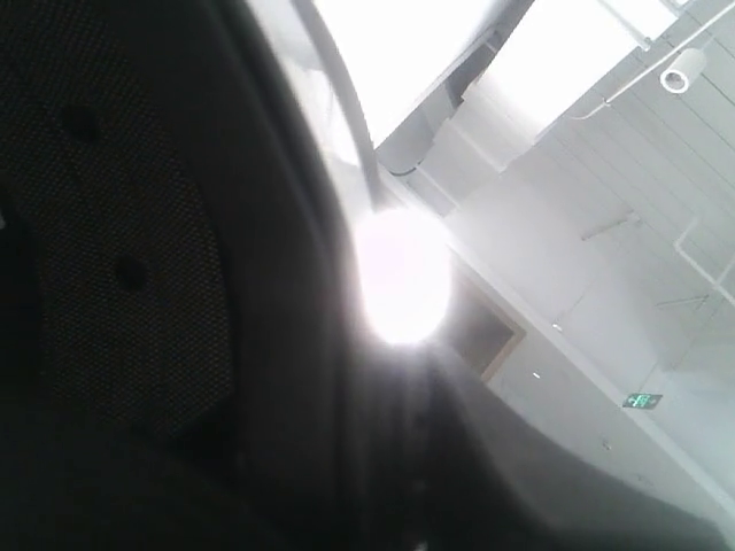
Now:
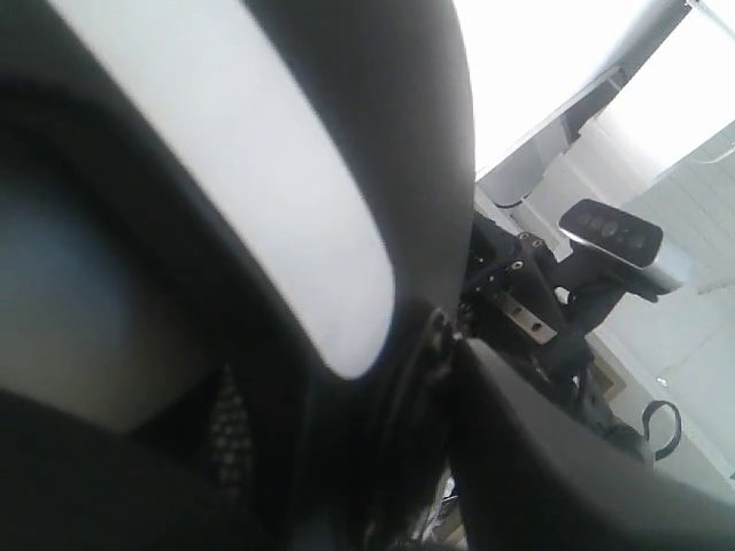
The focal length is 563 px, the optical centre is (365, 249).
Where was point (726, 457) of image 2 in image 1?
[619, 387]
